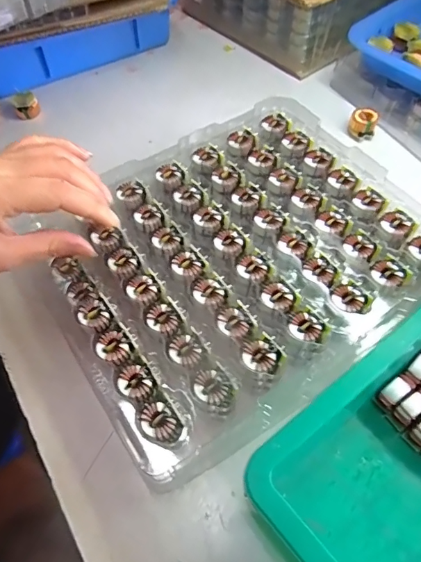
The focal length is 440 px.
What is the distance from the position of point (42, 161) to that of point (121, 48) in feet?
1.346

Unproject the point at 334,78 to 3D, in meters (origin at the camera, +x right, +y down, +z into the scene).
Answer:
(0.153, -0.249, 0.553)

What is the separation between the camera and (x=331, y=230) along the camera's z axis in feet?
1.185

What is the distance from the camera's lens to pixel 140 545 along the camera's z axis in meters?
0.275

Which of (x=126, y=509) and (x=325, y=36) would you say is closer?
(x=126, y=509)

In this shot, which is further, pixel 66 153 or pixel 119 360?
pixel 119 360

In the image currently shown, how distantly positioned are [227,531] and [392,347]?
15.9 centimetres

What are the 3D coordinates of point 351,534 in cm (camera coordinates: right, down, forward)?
(9.1, 16.3, 27.5)

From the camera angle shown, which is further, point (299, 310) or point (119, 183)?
point (119, 183)

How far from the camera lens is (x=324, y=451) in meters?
0.303

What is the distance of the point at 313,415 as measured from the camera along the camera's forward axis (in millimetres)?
242

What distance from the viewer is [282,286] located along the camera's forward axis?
332mm

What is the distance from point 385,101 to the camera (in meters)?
0.497

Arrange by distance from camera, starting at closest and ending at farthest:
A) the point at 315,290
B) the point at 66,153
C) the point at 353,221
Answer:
the point at 66,153
the point at 315,290
the point at 353,221

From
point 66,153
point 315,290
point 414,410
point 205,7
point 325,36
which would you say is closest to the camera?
point 66,153

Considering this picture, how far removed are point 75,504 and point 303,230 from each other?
0.267 metres

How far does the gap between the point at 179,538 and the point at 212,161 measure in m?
0.310

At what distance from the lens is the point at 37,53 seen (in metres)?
0.532

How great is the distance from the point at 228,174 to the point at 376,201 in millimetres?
130

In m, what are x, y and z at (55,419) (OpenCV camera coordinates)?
(-0.116, 0.104, 0.321)

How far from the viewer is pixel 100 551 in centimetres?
27.3

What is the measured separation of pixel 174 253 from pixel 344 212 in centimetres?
14.8

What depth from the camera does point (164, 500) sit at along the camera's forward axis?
0.951ft
